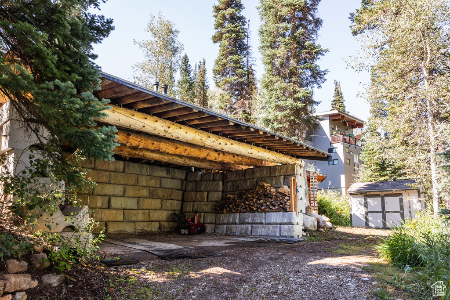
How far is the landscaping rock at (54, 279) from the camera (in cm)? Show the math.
Endpoints: (41, 280), (64, 276)
True size: about 26.0 cm
Apparent size = sqrt((64 - 41)^2 + (280 - 276)^2) = 23 px
Focal length: about 290 px
Distance = focal length * true size / apparent size = 290 * 26.0 / 23 = 327.8 cm
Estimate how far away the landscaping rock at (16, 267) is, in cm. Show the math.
Endpoints: (5, 266), (27, 266)
True size: about 22.6 cm
Apparent size = 27 - 5 = 22 px
Distance = focal length * true size / apparent size = 290 * 22.6 / 22 = 297.9 cm
